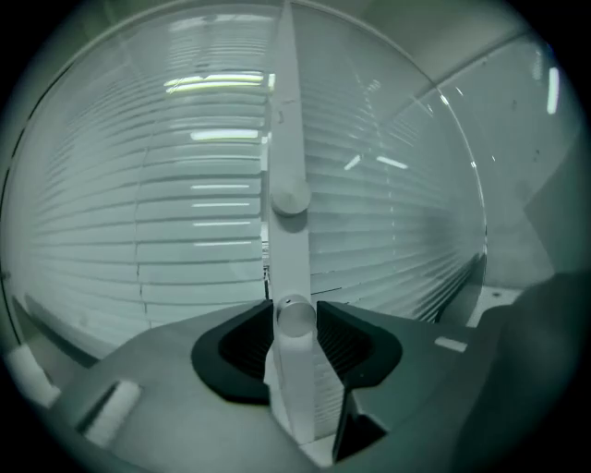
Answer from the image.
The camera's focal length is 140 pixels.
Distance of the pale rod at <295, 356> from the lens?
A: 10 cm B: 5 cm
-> A
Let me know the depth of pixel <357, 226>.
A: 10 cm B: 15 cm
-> B
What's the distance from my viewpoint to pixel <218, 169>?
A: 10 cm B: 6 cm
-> A
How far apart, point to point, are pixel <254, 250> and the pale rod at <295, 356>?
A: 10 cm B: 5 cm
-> A
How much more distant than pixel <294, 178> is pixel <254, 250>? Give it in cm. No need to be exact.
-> 2 cm
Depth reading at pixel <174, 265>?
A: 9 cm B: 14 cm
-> A
